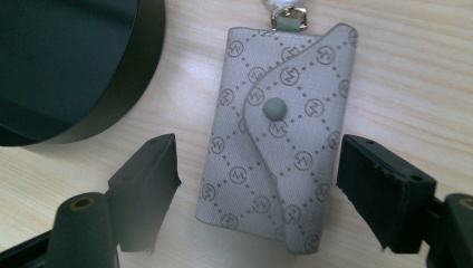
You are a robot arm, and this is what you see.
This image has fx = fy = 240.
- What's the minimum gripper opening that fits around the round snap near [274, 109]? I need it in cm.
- 1.0cm.
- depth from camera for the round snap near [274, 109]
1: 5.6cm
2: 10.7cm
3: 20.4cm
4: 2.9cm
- 2
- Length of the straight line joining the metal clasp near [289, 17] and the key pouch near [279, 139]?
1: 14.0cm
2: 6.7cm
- 2
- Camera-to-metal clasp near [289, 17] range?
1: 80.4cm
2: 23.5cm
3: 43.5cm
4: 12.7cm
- 4
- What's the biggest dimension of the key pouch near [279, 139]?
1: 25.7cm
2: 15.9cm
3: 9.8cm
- 3
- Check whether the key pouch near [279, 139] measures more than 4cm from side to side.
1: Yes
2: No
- 1
